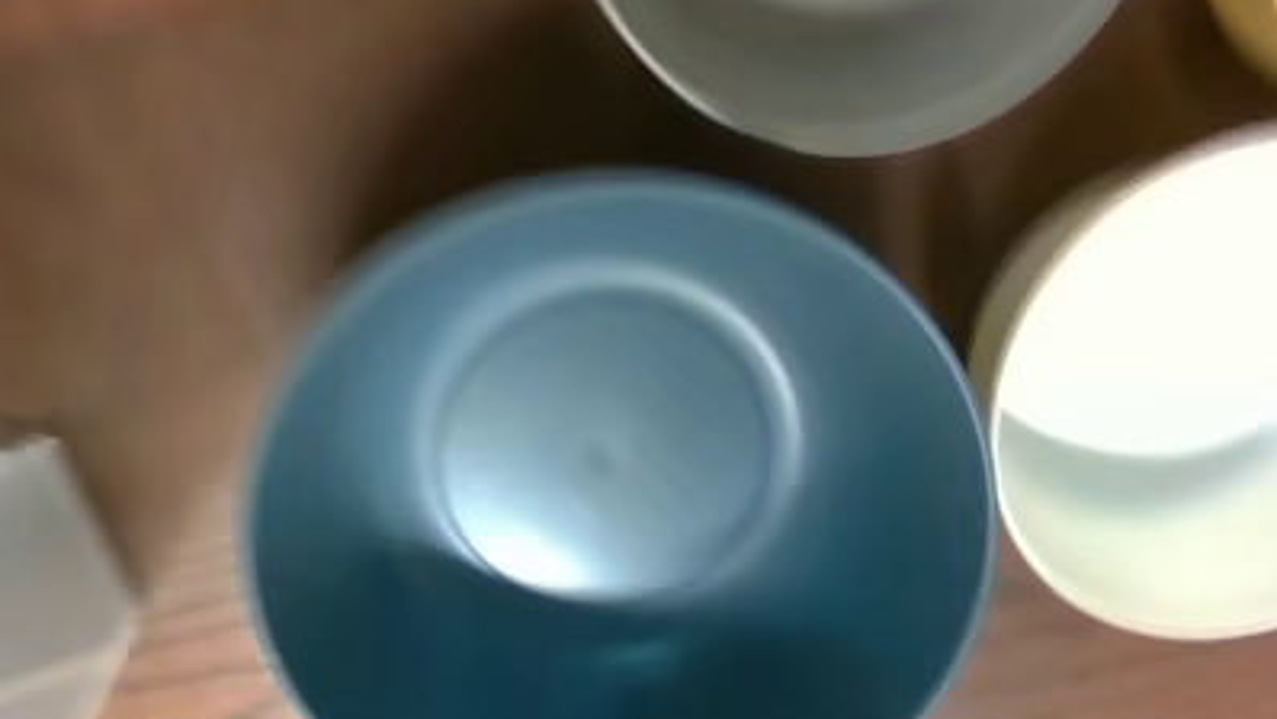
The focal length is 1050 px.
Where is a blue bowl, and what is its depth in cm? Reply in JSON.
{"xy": [620, 508], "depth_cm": 29.8}
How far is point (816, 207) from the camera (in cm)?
26.9
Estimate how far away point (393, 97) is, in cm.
26.1
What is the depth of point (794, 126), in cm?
25.1
